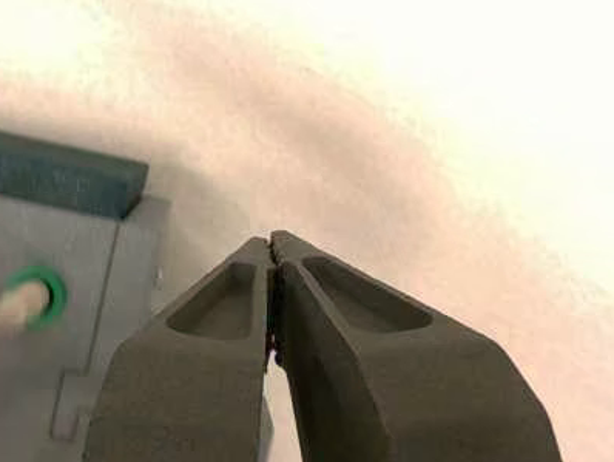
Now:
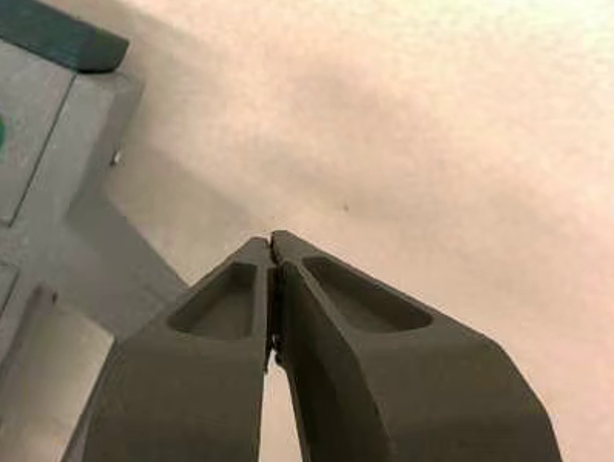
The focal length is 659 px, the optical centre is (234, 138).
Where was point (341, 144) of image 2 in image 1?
hidden
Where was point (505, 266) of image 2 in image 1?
out of view
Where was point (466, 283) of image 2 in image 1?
out of view
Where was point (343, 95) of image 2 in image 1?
hidden
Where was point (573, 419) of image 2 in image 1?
out of view
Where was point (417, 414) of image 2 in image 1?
on the gripper
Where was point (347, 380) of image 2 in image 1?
on the gripper
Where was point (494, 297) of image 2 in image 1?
out of view
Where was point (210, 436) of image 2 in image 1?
on the gripper
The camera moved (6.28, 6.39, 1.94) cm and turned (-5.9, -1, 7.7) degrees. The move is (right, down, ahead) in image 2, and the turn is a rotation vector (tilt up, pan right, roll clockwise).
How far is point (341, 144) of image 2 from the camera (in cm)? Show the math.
Same point in image 1: hidden, so can't triangulate
Estimated depth ≈ 23.9 cm
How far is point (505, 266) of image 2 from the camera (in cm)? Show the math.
Same point in image 1: out of view, so can't triangulate
Estimated depth ≈ 24.6 cm
